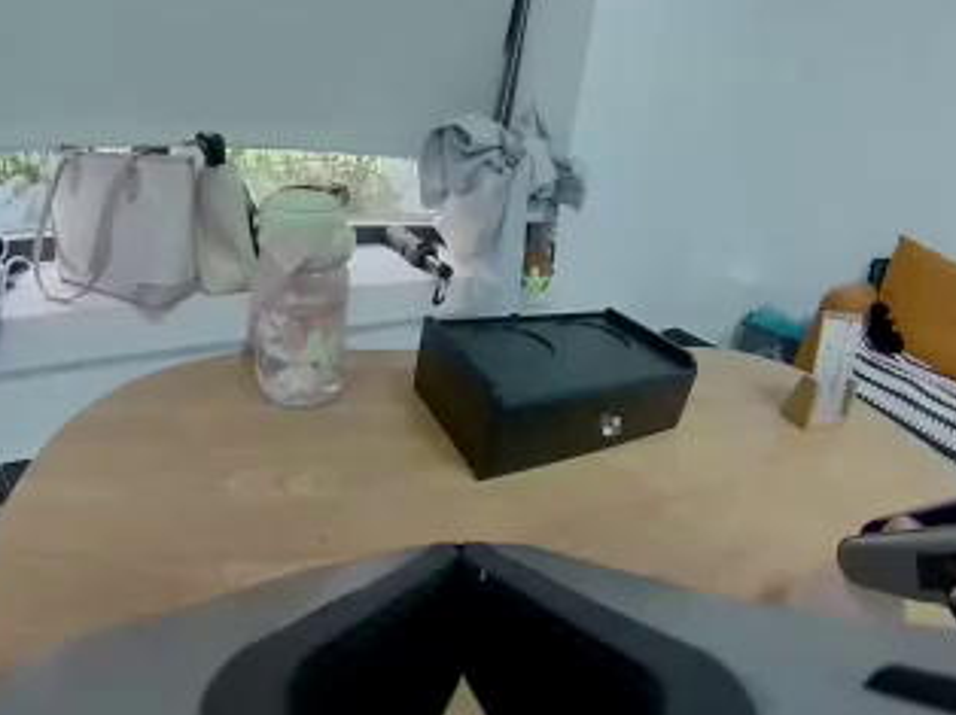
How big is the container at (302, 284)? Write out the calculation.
Physical size ≈ 18.6 cm
Opposite edges: (291, 406), (309, 188)
Apparent size = √((309 - 291)² + (406 - 188)²) = 219 px
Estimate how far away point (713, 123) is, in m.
1.421
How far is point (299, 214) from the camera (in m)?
0.338
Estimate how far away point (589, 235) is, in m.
1.267
